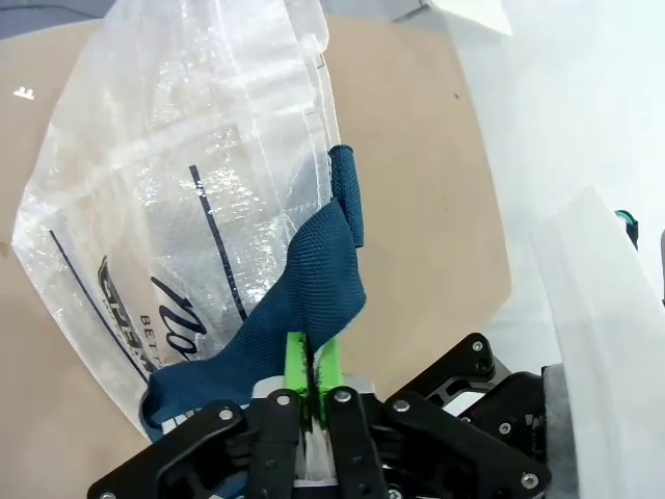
[INFO] estimated depth of point x=484, y=58: 1.195 m
[INFO] point x=89, y=129 → point x=355, y=80 length: 0.363 m
[INFO] 3D dist point x=129, y=429 to point x=484, y=58: 1.481 m
[INFO] farther one between point x=89, y=129 and point x=373, y=105: Point x=373, y=105
